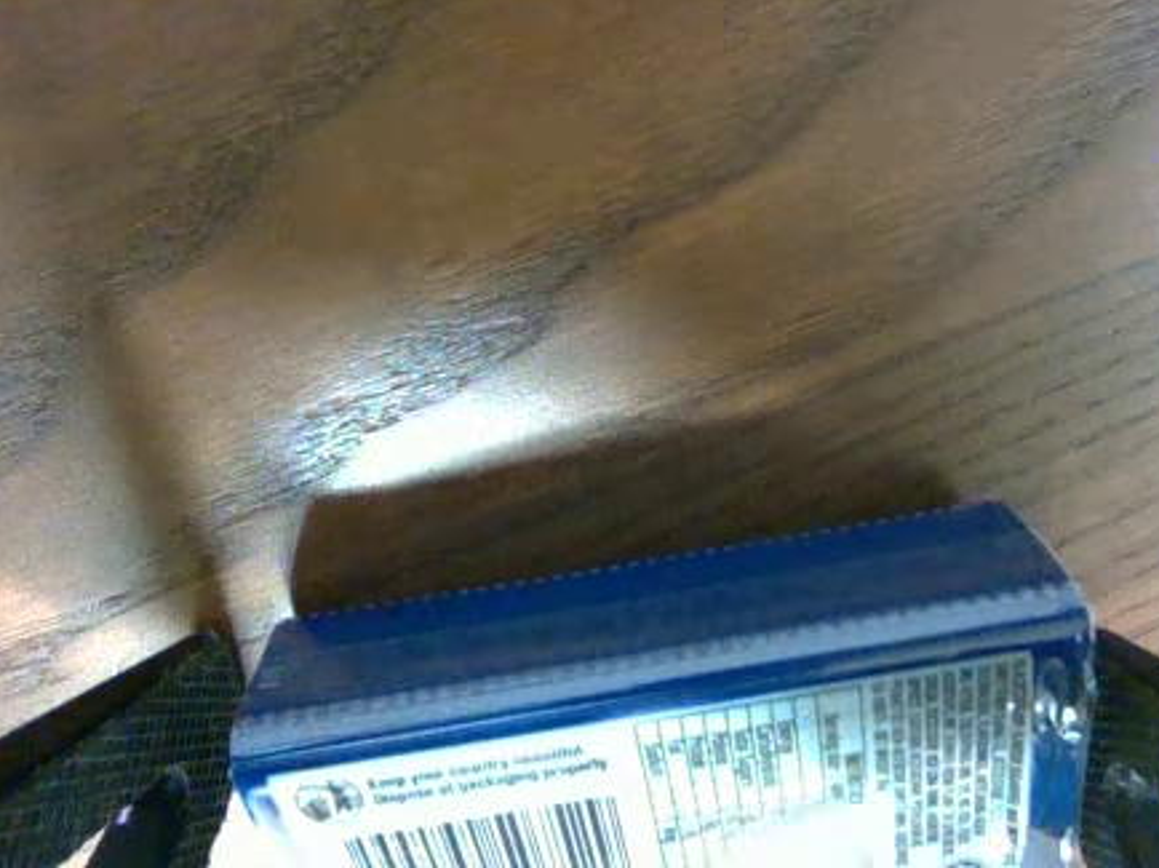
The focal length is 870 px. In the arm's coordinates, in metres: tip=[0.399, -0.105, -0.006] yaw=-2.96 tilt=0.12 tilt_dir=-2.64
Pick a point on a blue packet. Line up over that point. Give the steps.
Blue packet: pixel (794, 698)
Spot straight below the gripper: (628, 701)
Error right in the picture ≈ 0.013 m
Error up in the picture ≈ 0.014 m
Picture right, in the arm's axes = (cos(yaw), sin(yaw)) = (cos(-2.96), sin(-2.96)) = (-0.984, -0.181)
Picture up, in the arm's axes = (-sin(yaw), cos(yaw)) = (0.181, -0.984)
Move = error right * picture right + error up * picture up = 0.013 * (-0.984, -0.181) + 0.014 * (0.181, -0.984) = (-0.010, -0.016) m
Target = tip + move = (0.399, -0.105) + (-0.010, -0.016) = (0.389, -0.121) m
Length of the move = sqrt((-0.010)^2 + (-0.016)^2) = 0.019 m
Lined up before the move (within 0.02 m)? 0.019 < 0.02, so yes
